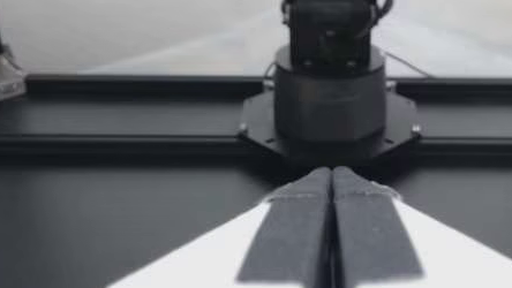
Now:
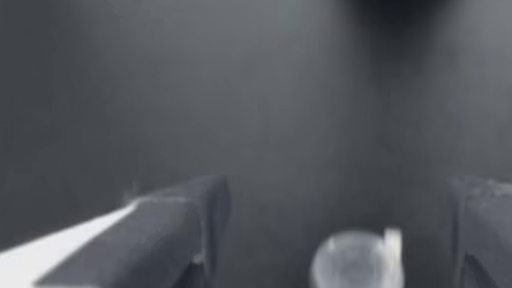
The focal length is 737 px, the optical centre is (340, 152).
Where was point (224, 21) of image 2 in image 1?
[182, 222]
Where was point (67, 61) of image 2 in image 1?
[49, 258]
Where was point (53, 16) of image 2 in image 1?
[37, 224]
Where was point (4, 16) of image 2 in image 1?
out of view
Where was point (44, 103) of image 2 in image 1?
out of view
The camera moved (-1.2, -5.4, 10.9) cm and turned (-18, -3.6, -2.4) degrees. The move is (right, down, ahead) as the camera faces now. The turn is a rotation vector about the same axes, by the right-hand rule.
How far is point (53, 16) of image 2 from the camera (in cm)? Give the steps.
Match in image 1: (37, 224)
Lens distortion: small
Corrected for the turn = (37, 224) rotated by (18, 3.6, 2.4) degrees = (86, -21)
Disparity in y = -21 − 16 = -37 px
Pixels from centre = -21 − 152 = -173 px
Depth = (focal length × move down − pixels from centre × move ahead) ÷ disparity = (737 × (-5.4) − (-173) × 10.9) ÷ (-37) = (-3979.8 − (-1885.7)) ÷ (-37) = -2094.1 ÷ (-37) = 56.6 cm
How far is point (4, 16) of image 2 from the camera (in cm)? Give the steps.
Match in image 1: out of view, so can't triangulate
Depth ≈ 57.7 cm
